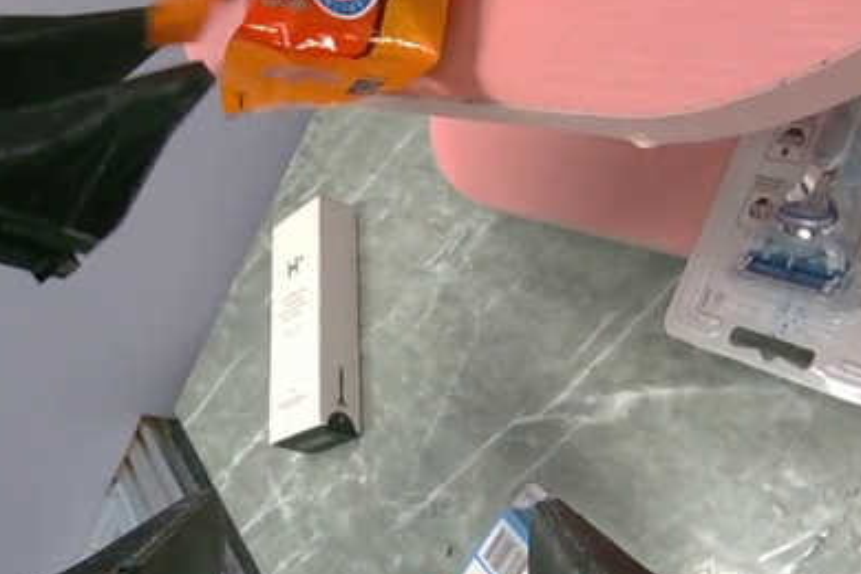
1. Destination is the orange packet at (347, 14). Moving the pink board at (601, 186) there: closer to the camera or farther from the camera?
(a) closer
(b) farther
a
2. In terms of the image's left and right, which way does the pink board at (601, 186) go to reach the orange packet?
(a) right
(b) left
b
